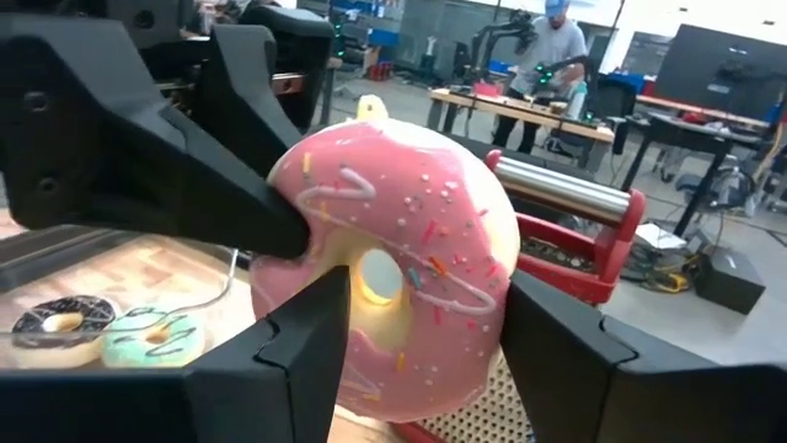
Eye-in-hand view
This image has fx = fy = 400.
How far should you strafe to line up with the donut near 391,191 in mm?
11 mm to the left
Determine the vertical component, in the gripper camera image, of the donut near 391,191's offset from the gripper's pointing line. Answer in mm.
30 mm up
